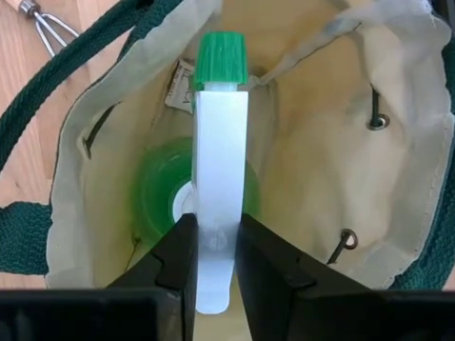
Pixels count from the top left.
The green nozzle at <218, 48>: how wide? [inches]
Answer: about 0.6 inches
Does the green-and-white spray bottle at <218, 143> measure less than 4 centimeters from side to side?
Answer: yes
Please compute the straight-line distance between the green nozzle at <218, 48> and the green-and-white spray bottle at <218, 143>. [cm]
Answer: about 2.6 centimeters
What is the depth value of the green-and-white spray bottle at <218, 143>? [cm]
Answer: about 9.1 centimeters
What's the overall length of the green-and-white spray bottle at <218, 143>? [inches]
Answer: about 3.5 inches
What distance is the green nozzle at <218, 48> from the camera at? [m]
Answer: about 0.085 meters
